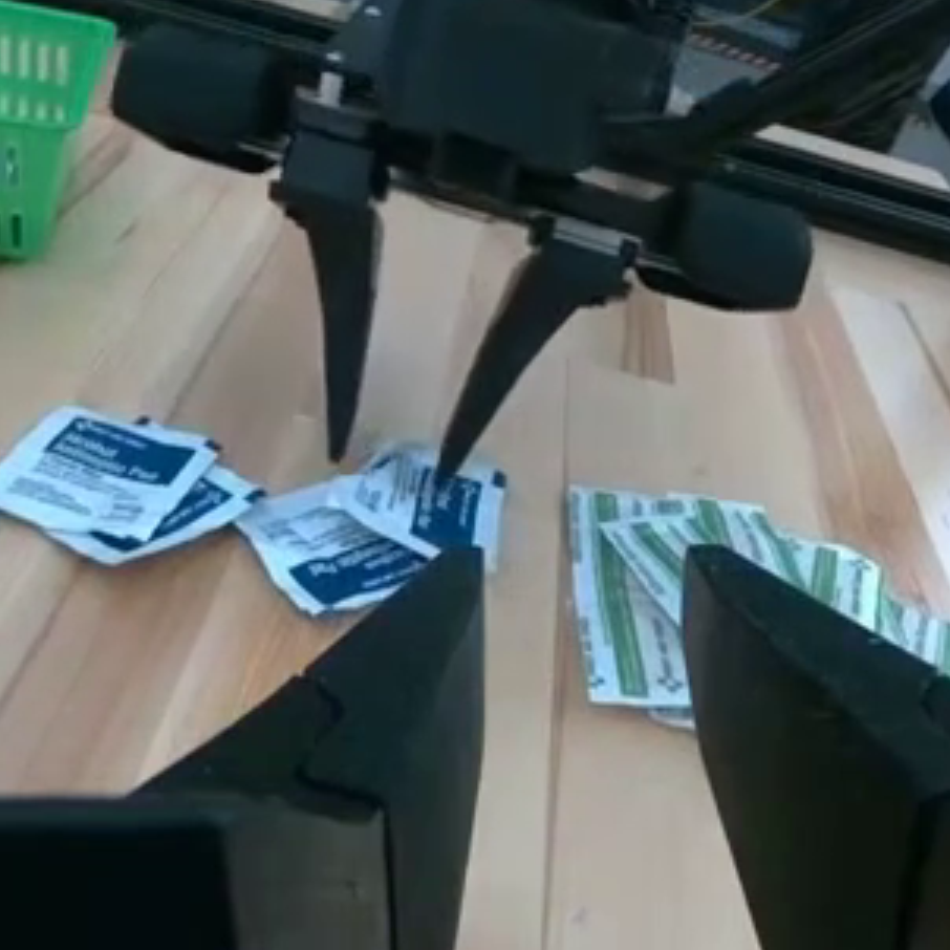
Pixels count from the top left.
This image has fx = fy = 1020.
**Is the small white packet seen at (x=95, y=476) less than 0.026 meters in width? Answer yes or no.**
no

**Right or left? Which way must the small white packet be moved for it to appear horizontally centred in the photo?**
right

